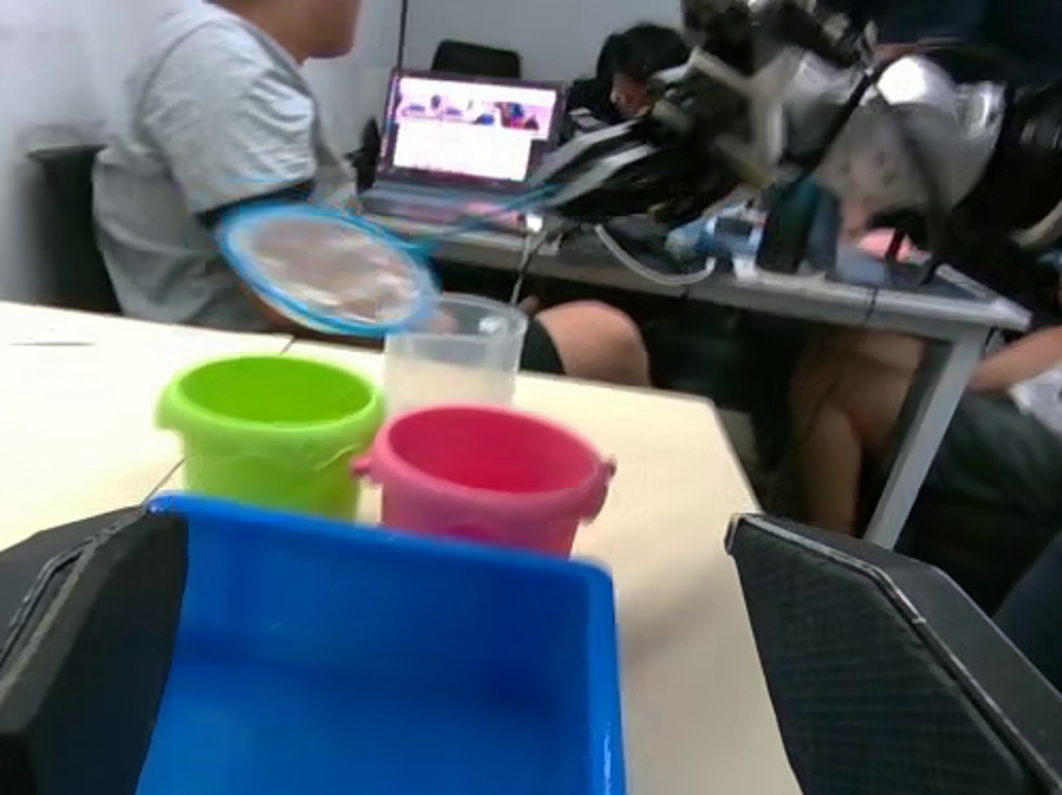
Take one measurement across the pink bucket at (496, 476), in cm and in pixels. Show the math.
Physical span ≈ 11.1 cm
Opposite edges: (365, 456), (606, 494)
Span in the image = √((606 − 365)² + (494 − 456)²) = 244 px
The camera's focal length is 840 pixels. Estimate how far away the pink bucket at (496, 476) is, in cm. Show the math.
Distance = focal length × physical span / span in the image = 840 × 11.1 / 244 = 38.2 cm
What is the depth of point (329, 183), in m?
1.05
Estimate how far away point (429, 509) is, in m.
0.36
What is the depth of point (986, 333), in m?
1.15
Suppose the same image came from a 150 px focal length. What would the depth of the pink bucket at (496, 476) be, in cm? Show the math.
Distance = focal length × physical span / span in the image = 150 × 11.1 / 244 = 6.8 cm
